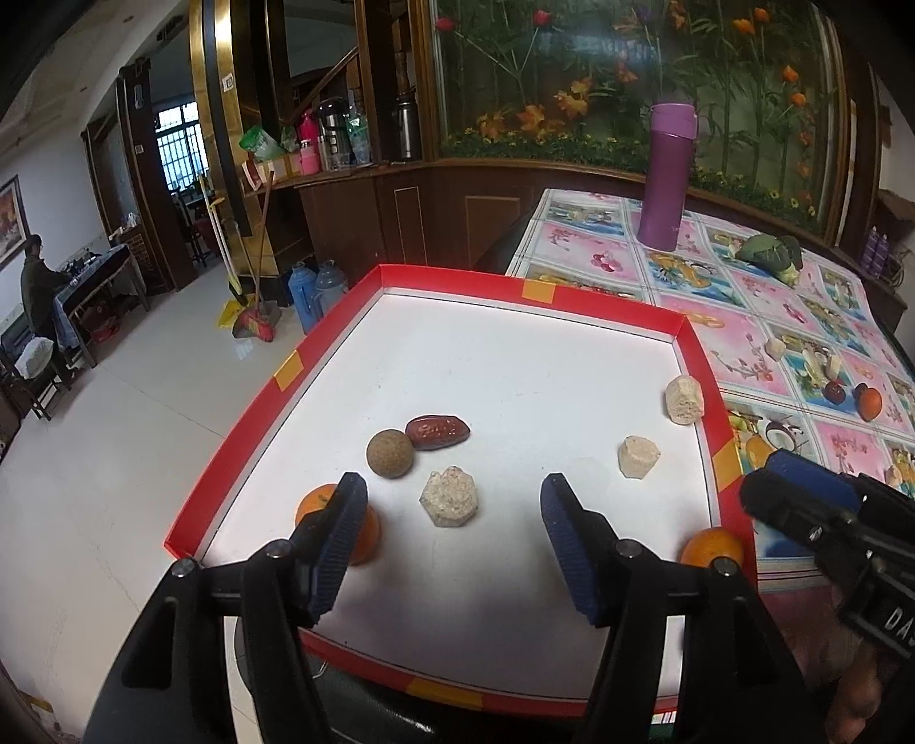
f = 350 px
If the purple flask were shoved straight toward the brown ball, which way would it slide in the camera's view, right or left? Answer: left
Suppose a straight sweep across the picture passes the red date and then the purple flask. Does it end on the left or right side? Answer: right
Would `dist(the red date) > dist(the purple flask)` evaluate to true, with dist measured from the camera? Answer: no
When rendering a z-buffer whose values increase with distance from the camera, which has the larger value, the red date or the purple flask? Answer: the purple flask
